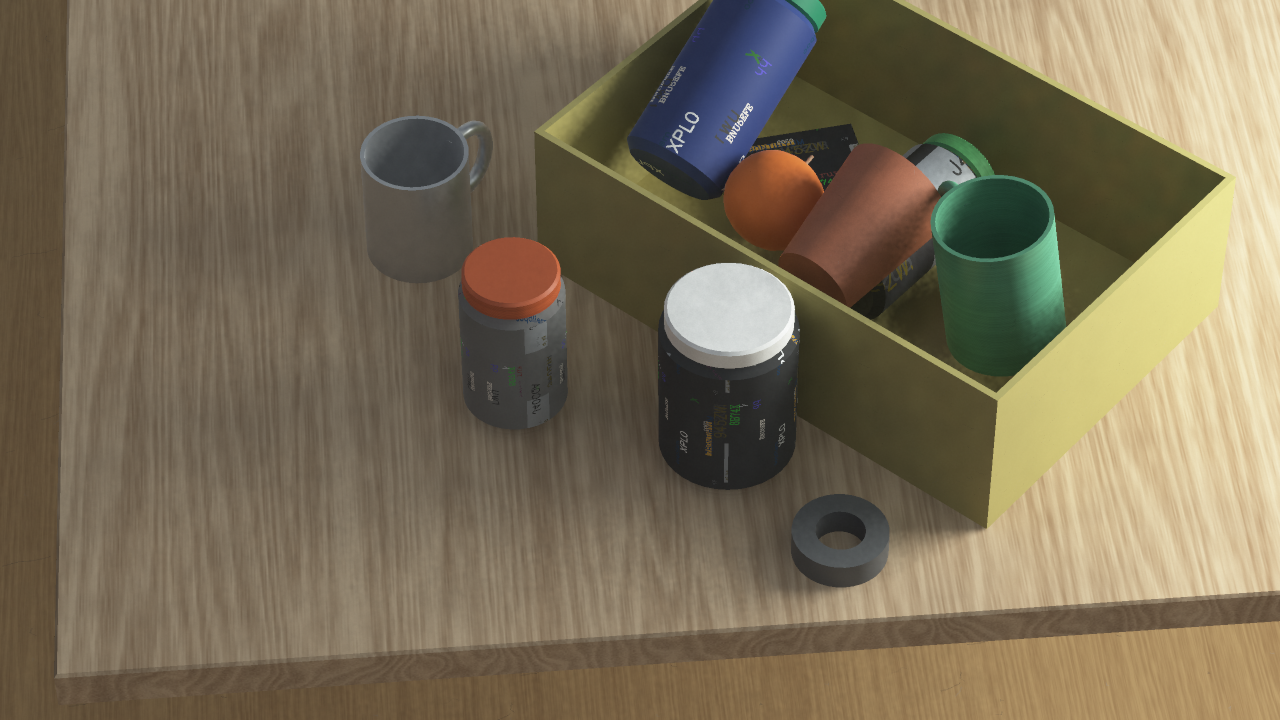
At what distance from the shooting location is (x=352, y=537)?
2585mm

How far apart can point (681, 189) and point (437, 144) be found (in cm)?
16.9

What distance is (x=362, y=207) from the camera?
279.4cm

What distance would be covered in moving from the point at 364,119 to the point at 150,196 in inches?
6.45

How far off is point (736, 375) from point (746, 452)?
7.1 centimetres

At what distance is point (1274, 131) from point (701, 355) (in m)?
0.54

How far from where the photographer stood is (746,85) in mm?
2679

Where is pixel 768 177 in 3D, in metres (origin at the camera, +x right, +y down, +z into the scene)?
(0.084, -0.120, 2.656)

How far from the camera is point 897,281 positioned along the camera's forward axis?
8.788 feet

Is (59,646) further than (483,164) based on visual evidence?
No

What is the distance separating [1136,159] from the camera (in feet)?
8.81

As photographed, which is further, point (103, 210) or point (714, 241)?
point (103, 210)

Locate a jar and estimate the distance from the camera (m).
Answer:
(513, 333), 2.576 m

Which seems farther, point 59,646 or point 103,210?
point 103,210

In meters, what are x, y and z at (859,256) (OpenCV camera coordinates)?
(0.140, -0.066, 2.591)

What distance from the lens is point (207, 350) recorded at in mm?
2700

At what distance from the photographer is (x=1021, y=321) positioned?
8.446 feet

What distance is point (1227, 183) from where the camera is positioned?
2633 millimetres

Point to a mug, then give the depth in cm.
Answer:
[997, 272], 254.1 cm
